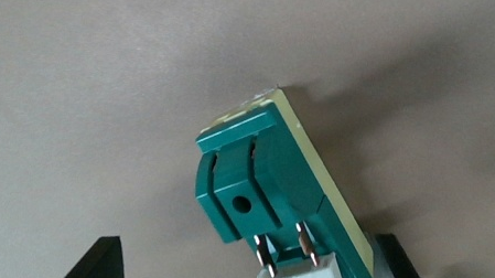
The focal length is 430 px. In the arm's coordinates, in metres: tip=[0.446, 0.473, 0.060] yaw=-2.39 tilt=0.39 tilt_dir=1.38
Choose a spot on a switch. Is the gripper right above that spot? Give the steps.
Switch: pixel (281, 207)
Where the gripper would land: (262, 219)
Gap right in the image ≈ 0.009 m
Gap up in the image ≈ 0.007 m
Image right, in the arm's axes = (cos(yaw), sin(yaw)) = (cos(-2.39), sin(-2.39)) = (-0.731, -0.683)
Image up, in the arm's axes = (-sin(yaw), cos(yaw)) = (0.683, -0.731)
Move = gap right · image right + gap up · image up = 0.009 · (-0.731, -0.683) + 0.007 · (0.683, -0.731) = (-0.002, -0.011) m
Target = tip + move = (0.446, 0.473) + (-0.002, -0.011) = (0.444, 0.462) m
Distance to move = √((-0.002)² + (-0.011)²) = 0.011 m
Lined up (within 0.02 m)? 0.011 < 0.02, so yes
